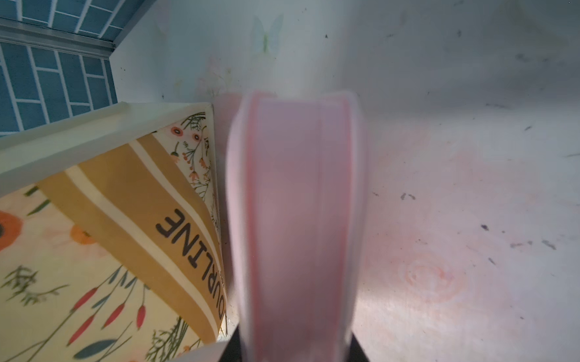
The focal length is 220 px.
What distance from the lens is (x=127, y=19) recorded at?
42.9cm

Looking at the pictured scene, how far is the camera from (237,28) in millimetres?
245

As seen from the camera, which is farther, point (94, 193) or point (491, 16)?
point (94, 193)

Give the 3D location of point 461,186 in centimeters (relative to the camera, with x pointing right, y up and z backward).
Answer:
(10.8, -0.4, -14.1)

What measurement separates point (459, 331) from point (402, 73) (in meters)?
0.171

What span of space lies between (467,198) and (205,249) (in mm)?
226

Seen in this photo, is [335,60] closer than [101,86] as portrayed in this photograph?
Yes

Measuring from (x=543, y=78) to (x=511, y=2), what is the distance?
0.132 feet

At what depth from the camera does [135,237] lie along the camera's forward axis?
0.174 meters

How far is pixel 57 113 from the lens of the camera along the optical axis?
0.499 meters

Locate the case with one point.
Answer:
(296,221)

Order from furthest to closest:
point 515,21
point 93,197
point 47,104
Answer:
point 47,104, point 93,197, point 515,21

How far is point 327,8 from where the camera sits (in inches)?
7.01

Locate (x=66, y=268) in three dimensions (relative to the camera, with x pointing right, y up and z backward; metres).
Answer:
(-0.143, -0.052, -0.137)

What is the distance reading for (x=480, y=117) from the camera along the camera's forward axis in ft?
0.429

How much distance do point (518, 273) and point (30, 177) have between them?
301mm

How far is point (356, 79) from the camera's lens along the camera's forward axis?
17.2cm

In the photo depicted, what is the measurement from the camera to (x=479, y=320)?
5.74 inches
